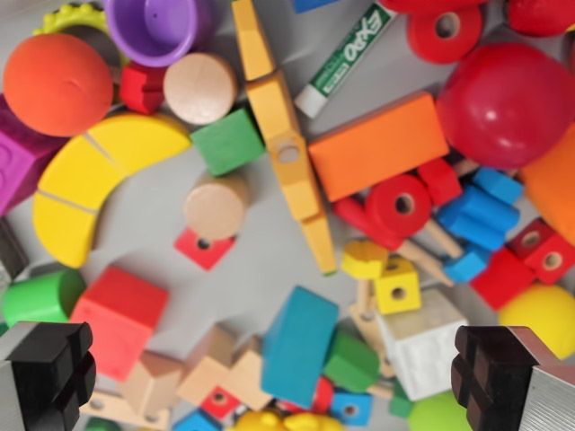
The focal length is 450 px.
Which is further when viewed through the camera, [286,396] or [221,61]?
[286,396]

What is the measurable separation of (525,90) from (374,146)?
98 millimetres

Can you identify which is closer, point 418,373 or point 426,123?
point 426,123

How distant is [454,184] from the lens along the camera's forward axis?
31.9 centimetres

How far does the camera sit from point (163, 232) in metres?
0.361

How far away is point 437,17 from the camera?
29.4 centimetres

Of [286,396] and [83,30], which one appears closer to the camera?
[83,30]

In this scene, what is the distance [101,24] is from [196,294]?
0.695 ft

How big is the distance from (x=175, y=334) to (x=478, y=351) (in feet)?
1.106

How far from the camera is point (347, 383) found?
374mm

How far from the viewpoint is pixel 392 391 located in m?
0.400

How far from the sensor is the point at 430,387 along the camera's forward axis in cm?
34.9

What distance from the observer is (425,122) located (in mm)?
315

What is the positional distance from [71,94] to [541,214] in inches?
12.87

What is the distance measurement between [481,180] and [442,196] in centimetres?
2.9

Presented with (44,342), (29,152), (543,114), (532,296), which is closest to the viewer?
(44,342)

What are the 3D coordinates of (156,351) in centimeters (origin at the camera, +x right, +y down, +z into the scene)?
(-12.0, 11.8, 40.1)

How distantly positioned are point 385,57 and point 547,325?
0.226 meters

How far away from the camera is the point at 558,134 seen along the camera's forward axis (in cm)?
27.3

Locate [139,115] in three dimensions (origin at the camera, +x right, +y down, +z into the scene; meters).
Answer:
(-0.102, -0.067, 0.304)

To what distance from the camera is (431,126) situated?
31.6cm

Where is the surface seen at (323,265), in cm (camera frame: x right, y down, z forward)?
(2.2, 3.6, 33.2)

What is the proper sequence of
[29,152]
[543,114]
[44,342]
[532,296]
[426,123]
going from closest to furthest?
[44,342]
[543,114]
[29,152]
[426,123]
[532,296]
